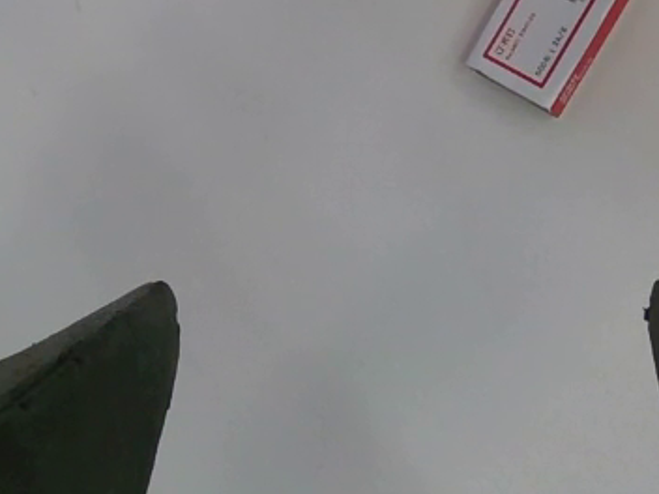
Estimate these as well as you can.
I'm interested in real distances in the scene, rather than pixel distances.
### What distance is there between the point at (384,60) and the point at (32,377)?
That's roughly 24.1 cm.

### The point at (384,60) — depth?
I'd say 31.9 cm.

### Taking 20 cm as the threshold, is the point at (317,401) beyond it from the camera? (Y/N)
Y

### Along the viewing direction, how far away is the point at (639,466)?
26.5 cm.

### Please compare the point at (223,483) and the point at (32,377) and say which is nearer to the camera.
The point at (32,377) is closest.

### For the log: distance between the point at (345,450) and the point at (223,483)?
Roughly 5.9 cm.

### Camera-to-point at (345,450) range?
Estimated at 31.9 cm.

